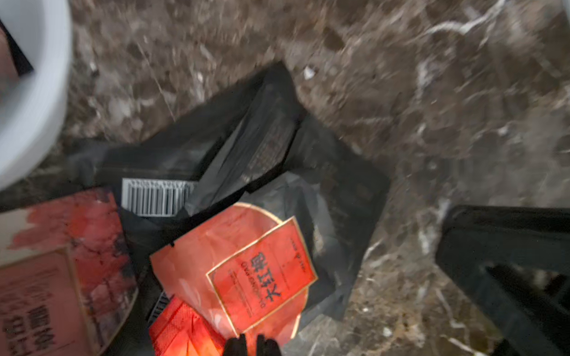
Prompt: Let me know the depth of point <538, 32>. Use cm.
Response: 30.8

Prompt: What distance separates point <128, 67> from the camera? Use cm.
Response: 14.3

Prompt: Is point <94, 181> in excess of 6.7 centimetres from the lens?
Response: yes

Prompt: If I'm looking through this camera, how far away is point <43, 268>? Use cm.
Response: 11.3

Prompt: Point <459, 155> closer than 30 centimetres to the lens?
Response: yes

